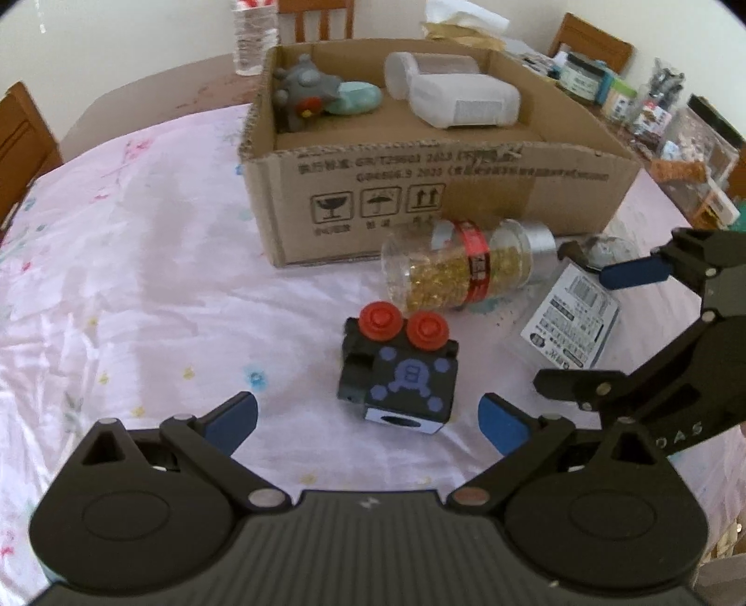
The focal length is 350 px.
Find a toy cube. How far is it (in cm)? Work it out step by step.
Position in the image: (400, 367)
Edge pixels: (342, 353), (455, 378)
Size in pixels = √((455 - 342)² + (378 - 353)²) = 116 px
Physical size ≈ 4.8 cm
Distance from the camera = focal length · physical size / size in pixels = 350 · 4.8 / 116 = 14.5 cm
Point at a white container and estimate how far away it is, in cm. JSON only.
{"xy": [446, 99], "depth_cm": 23.4}
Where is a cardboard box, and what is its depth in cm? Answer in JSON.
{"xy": [327, 188], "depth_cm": 15.2}
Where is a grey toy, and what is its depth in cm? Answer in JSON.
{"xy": [304, 91], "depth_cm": 22.5}
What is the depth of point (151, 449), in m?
0.078
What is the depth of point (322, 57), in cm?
28.2
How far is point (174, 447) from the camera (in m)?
0.074
